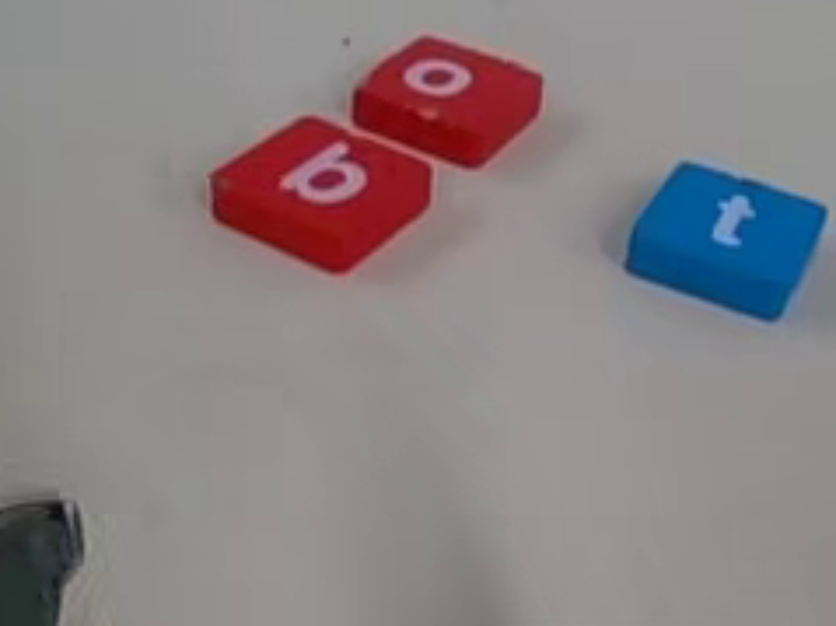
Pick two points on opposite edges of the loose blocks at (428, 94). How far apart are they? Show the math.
True size: about 3.6 cm
Endpoints: (370, 75), (526, 127)
Apparent size = sqrt((526 - 370)^2 + (127 - 75)^2) = 164 px
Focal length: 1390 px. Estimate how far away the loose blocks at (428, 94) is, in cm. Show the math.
Depth = focal length * true size / apparent size = 1390 * 3.6 / 164 = 30.5 cm
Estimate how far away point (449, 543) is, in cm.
21.7
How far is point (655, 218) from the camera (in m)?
0.27
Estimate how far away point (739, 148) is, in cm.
31.5
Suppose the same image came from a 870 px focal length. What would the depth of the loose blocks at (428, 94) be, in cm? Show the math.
Depth = focal length * true size / apparent size = 870 * 3.6 / 164 = 19.1 cm
